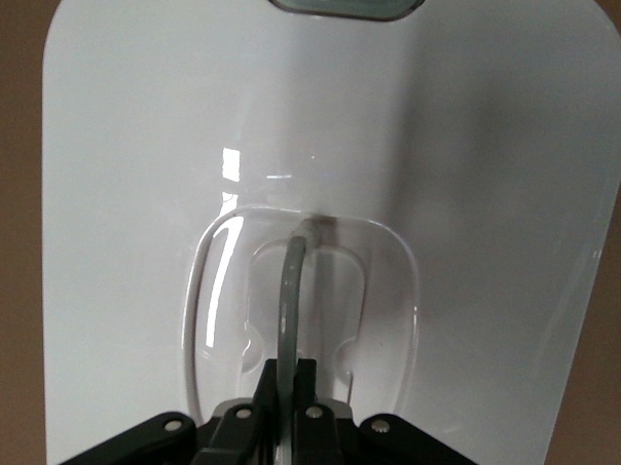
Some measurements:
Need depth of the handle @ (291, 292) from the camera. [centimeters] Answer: That's 15.3cm.
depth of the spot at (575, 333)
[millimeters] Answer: About 189mm.
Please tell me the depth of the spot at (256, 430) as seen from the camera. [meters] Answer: About 0.110m.
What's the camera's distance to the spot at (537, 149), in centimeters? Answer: Around 17.0cm.
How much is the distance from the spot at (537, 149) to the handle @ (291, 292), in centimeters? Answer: Around 12.2cm.
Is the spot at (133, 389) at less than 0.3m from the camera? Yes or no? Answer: yes
